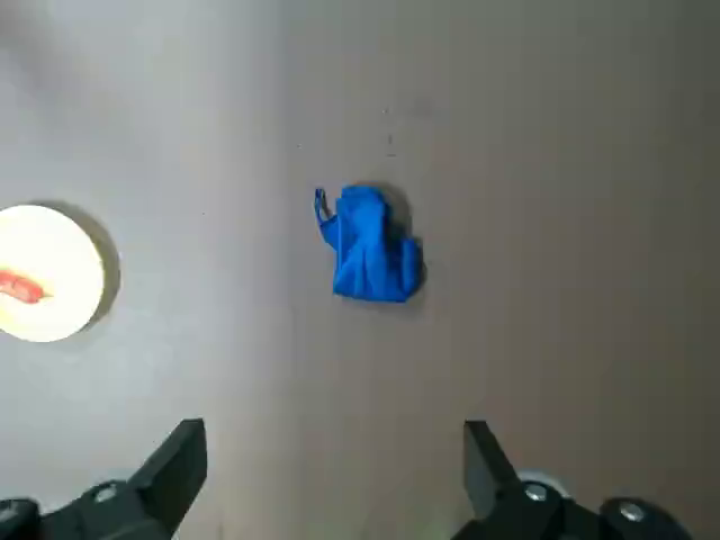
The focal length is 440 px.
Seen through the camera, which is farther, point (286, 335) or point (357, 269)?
point (286, 335)

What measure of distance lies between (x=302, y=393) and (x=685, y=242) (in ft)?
1.796

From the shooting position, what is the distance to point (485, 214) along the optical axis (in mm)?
567

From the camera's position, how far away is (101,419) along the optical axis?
623 millimetres

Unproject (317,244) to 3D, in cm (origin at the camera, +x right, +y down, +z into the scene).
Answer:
(-5.8, -3.6, 58.1)

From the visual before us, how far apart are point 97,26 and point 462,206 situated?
1.720 feet

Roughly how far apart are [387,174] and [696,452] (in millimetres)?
571

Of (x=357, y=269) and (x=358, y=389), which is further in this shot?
(x=358, y=389)

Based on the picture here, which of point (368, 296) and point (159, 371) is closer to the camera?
point (368, 296)

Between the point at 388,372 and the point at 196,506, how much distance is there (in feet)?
1.151

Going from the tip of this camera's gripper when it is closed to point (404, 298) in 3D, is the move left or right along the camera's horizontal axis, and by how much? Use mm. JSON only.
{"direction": "right", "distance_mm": 64}

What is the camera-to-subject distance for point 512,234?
22.41 inches

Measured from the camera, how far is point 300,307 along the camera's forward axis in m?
0.592

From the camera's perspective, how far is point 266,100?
1.834ft

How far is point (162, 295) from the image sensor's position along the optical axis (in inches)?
23.49

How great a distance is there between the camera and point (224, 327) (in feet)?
1.967

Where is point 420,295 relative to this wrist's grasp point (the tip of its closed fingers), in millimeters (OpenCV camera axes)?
(87, -23, 429)

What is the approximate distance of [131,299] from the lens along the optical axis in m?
0.599

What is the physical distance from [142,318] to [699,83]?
78.5 cm

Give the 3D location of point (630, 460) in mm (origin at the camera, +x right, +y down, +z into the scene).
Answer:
(375, 264, 602)

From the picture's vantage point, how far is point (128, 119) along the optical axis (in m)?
0.568

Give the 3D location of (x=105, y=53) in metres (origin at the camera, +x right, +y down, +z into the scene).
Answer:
(-0.331, -0.283, 0.559)

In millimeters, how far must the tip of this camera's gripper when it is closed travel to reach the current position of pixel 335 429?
487

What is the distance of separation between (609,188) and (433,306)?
0.892 feet

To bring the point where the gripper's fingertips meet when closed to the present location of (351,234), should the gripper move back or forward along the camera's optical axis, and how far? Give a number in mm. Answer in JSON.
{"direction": "forward", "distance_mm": 401}
